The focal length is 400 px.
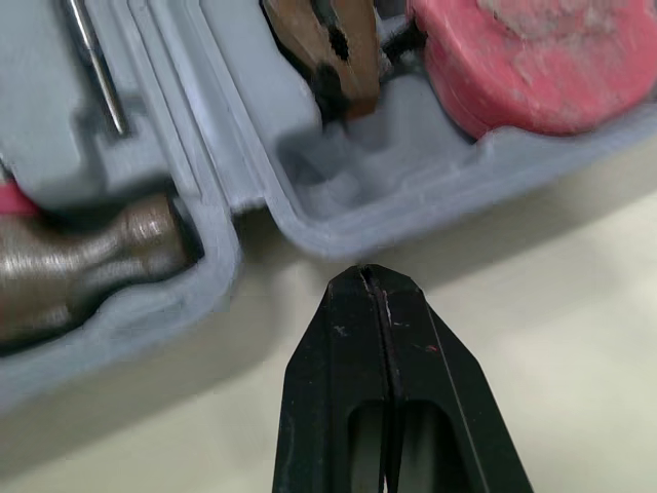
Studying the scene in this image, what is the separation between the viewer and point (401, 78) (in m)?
0.101

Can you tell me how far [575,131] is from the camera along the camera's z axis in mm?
89

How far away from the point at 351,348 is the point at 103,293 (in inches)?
1.98

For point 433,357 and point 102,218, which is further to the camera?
point 102,218

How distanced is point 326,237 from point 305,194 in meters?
0.012

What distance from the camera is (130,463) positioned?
0.272 feet

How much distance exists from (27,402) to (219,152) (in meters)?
0.059

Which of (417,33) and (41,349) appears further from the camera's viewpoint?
(417,33)

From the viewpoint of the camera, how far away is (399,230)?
0.274ft

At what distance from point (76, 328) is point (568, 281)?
108 mm

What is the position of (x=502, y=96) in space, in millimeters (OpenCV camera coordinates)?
(39, -34, 90)

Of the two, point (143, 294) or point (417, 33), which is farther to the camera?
point (417, 33)

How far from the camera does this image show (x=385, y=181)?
0.305 ft

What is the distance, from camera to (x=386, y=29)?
0.364ft

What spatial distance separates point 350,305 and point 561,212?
0.060m

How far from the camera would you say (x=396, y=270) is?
0.094 m

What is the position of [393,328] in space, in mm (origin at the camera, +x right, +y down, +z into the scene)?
(11, 14, 70)

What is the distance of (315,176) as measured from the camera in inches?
3.63

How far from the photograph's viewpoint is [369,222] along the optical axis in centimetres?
8.4

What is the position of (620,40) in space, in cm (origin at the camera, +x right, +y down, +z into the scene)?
(6.5, -4.6, 8.9)

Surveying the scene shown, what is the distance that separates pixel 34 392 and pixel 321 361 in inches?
2.14
